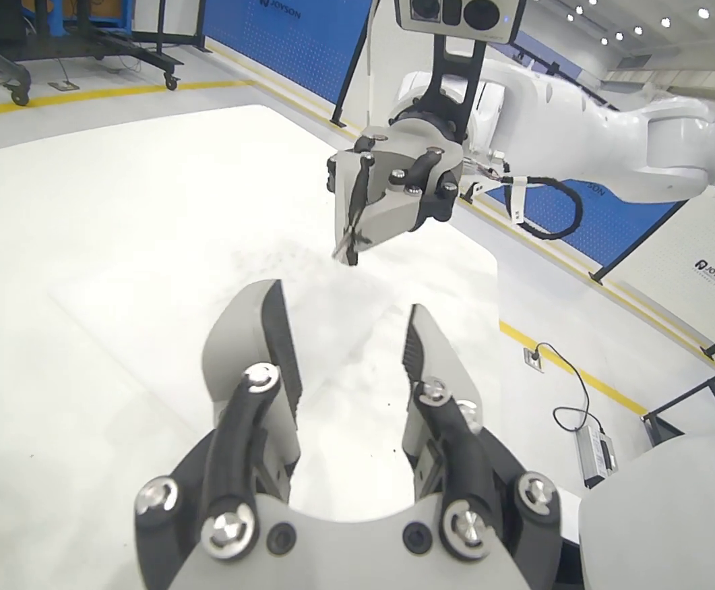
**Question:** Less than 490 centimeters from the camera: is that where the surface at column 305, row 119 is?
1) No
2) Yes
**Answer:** 2)

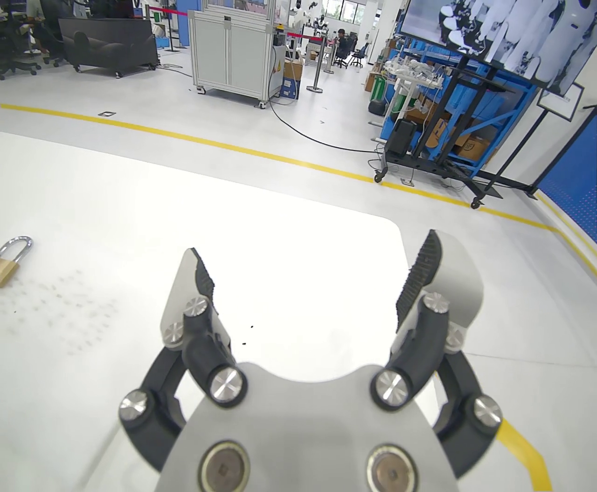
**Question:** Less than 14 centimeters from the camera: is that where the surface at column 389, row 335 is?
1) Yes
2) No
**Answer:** 2)

